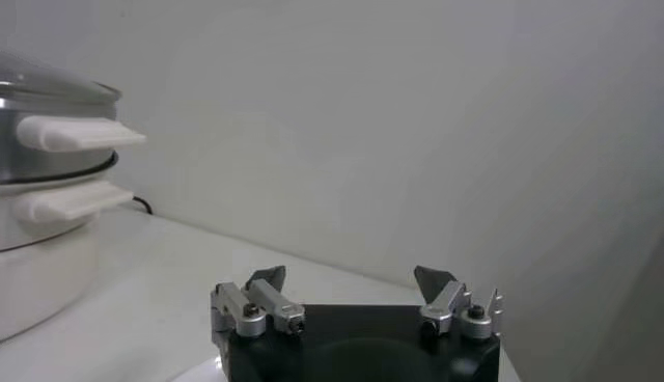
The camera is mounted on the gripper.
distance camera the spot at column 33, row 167 Roughly 25.7 centimeters from the viewpoint.
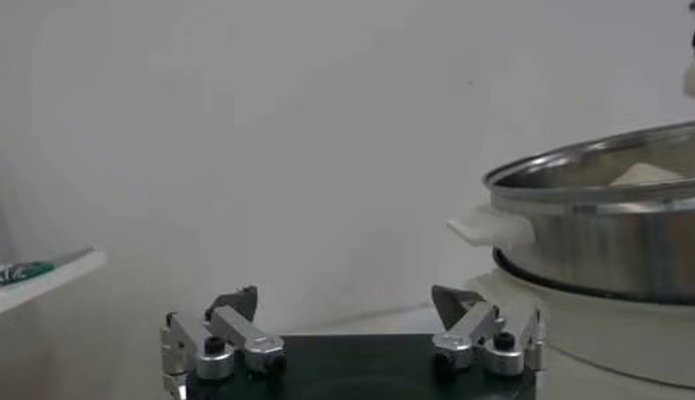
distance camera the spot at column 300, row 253 Roughly 70.1 centimeters from the viewpoint.
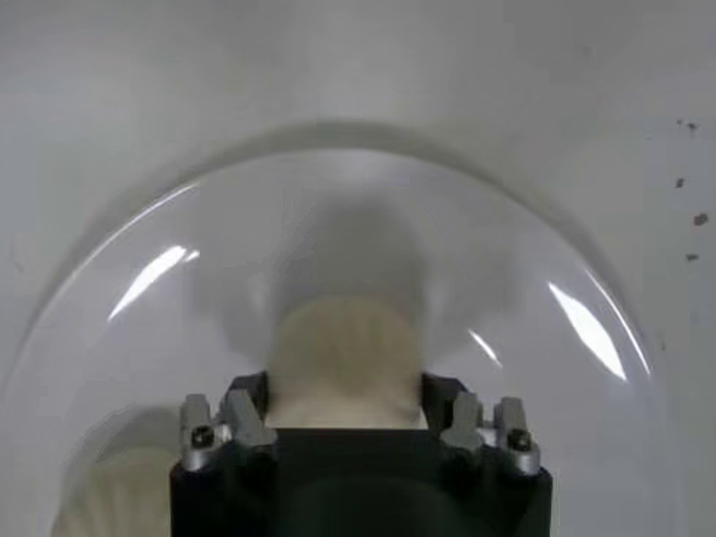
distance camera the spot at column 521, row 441 Roughly 15.5 centimeters from the viewpoint.
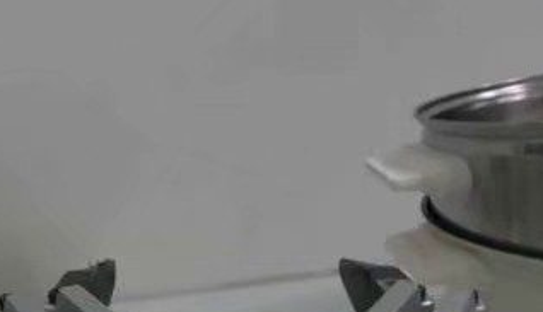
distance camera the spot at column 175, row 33 Roughly 67.1 centimeters from the viewpoint.
